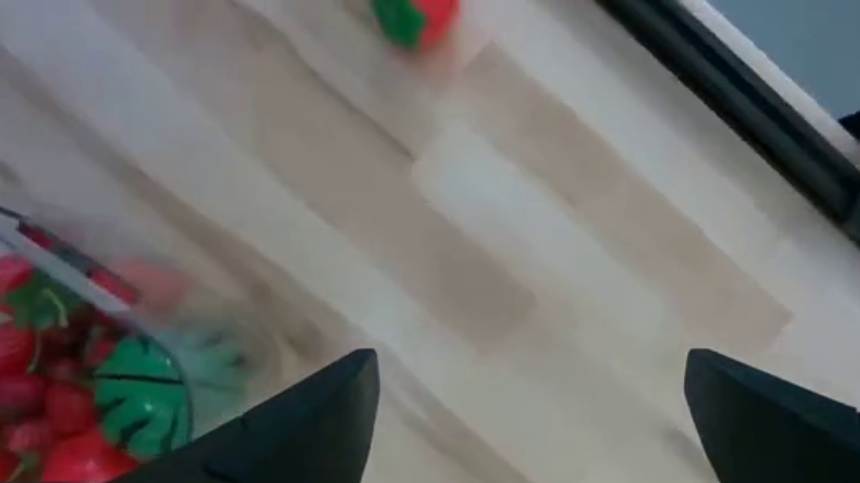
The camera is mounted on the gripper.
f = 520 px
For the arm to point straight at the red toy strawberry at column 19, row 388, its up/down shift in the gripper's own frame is 69 mm down.
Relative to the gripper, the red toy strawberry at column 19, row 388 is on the left.
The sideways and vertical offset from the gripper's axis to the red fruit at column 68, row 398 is 200 mm to the left and 72 mm down.
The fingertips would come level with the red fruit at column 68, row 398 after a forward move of 98 mm.
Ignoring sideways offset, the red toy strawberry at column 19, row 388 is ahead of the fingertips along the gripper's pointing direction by 102 mm.
